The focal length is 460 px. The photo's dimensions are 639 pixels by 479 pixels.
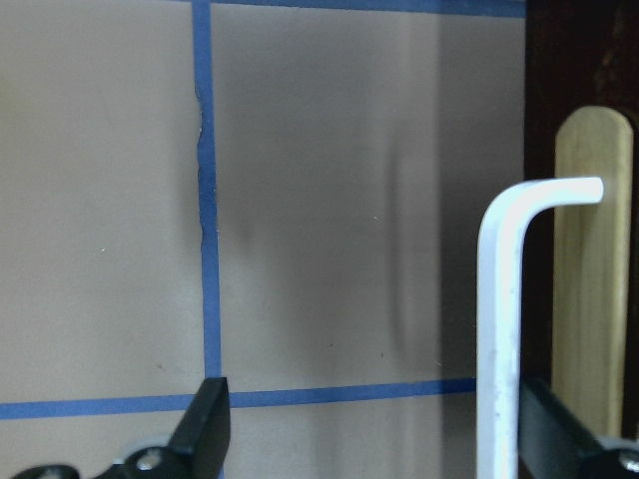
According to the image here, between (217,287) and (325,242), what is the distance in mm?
71

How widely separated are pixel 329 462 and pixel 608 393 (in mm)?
192

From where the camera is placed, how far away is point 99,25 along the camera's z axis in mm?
253

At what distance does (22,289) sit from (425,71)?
26.8 cm

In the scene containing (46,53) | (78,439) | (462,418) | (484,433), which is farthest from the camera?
(462,418)

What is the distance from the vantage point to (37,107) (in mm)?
252

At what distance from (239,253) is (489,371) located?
171 millimetres

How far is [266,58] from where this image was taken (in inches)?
10.55

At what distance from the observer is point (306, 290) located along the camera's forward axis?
0.285m

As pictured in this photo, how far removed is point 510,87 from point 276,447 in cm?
27.2

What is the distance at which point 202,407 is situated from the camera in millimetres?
127

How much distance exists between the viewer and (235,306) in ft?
0.918

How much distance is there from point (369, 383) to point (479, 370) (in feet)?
0.520

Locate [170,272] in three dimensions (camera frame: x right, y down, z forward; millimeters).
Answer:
(-89, 19, 272)

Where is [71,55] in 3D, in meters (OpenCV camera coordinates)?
(-0.137, -0.102, 0.252)

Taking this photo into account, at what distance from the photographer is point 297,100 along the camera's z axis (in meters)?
0.273

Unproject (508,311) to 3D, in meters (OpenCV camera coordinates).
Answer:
(0.058, 0.022, 0.143)

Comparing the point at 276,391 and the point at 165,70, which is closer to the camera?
the point at 165,70

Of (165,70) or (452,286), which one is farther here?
(452,286)

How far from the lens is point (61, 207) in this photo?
0.259 meters

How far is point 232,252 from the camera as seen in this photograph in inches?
10.88

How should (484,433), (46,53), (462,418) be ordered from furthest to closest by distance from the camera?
(462,418)
(46,53)
(484,433)
